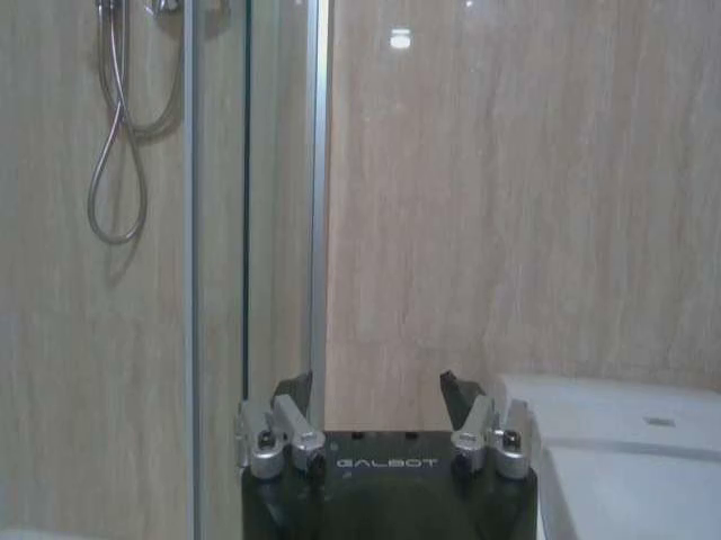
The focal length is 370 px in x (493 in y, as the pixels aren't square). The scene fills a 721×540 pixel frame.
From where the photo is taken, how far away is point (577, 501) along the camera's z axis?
1.574ft

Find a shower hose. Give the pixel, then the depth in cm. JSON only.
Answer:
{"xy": [113, 145], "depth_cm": 86.5}

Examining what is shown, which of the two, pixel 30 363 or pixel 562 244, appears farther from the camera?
pixel 30 363

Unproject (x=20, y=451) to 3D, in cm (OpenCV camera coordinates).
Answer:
(-89.2, 34.2, 94.6)

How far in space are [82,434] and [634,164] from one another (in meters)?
1.401

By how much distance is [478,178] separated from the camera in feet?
2.664

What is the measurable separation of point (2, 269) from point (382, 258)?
0.958 m

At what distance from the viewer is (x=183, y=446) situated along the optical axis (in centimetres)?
88.1

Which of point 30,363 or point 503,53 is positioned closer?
point 503,53

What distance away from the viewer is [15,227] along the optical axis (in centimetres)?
90.9

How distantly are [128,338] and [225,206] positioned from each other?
35.9cm

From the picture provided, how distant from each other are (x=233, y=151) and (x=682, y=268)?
1016 millimetres

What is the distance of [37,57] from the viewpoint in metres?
0.870

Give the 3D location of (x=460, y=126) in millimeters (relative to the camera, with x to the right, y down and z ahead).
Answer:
(211, -248, 808)

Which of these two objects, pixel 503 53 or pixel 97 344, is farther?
pixel 97 344

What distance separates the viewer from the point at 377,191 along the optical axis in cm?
83.8

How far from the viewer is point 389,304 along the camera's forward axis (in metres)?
0.856

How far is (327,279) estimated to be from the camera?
0.866 metres
